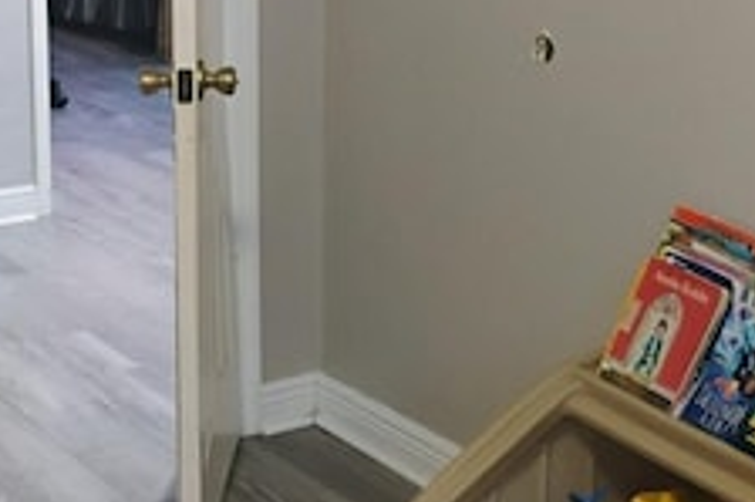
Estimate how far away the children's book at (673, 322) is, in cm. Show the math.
Edge pixels: (694, 267), (633, 389)
Real size ≈ 19.8 cm
Size in the image = √((694 - 633)² + (389 - 267)²) = 136 px
Focal length ≈ 1790 px
Distance = focal length · real size / size in the image = 1790 · 19.8 / 136 = 260.6 cm
